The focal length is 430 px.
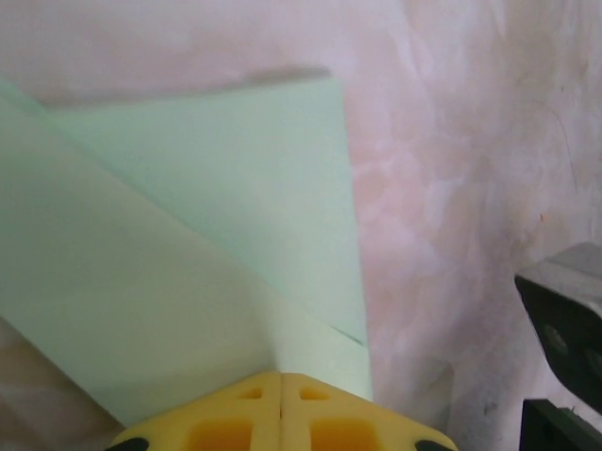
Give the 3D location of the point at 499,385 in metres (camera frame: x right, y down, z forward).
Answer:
(0.083, 0.068, 0.183)

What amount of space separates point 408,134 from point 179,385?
8.3 cm

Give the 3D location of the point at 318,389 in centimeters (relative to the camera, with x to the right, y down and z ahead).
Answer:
(0.3, 3.1, 8.1)

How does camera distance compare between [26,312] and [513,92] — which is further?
[513,92]

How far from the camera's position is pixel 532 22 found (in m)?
0.157

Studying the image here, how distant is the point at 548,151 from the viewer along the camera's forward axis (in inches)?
7.24

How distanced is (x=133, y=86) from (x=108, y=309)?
3.5 cm

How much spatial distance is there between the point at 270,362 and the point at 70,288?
0.149 feet

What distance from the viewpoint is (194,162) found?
74mm

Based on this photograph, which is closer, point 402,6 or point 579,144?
point 402,6

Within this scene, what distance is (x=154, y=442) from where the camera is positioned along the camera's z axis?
0.061 metres

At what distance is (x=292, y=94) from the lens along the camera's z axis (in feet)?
0.286

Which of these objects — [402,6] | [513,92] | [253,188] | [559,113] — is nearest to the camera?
[253,188]

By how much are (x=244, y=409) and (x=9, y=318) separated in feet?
0.128

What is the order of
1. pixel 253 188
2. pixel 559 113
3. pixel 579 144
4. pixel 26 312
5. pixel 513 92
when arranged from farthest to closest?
pixel 579 144, pixel 559 113, pixel 513 92, pixel 253 188, pixel 26 312

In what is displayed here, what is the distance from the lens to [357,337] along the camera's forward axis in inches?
4.43

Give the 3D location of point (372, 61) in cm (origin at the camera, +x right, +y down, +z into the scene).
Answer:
(1.7, -3.8, 10.2)

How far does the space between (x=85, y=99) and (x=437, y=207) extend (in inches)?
3.97

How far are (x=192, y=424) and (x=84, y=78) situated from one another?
0.182ft

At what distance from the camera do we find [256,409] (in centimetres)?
7.2

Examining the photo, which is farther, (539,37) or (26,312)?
(539,37)

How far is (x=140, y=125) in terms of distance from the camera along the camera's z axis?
0.067m

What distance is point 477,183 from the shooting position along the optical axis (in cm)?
14.5
